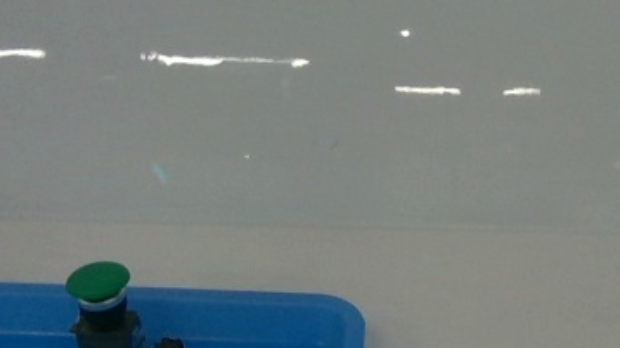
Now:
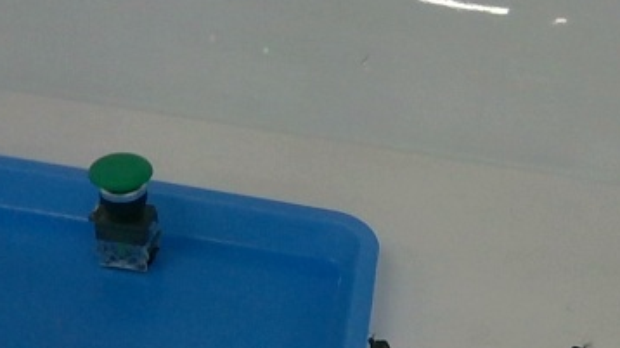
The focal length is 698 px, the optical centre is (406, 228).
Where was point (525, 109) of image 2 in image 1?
[497, 173]
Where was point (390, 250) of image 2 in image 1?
[378, 325]
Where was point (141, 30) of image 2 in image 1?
[114, 146]
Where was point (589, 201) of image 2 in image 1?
[573, 253]
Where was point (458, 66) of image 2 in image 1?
[425, 140]
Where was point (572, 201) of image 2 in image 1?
[556, 255]
